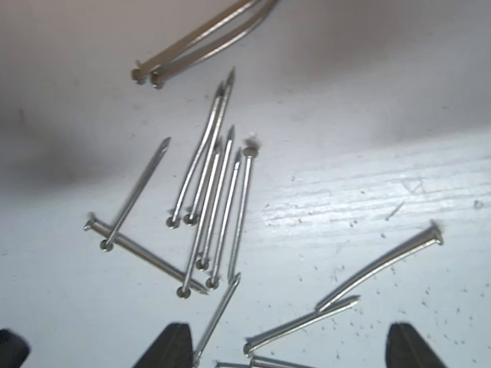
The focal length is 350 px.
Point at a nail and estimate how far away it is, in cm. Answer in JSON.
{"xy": [430, 237], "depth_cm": 14.8}
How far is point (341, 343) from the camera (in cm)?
17.9
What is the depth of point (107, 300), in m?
0.21
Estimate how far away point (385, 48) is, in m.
0.13
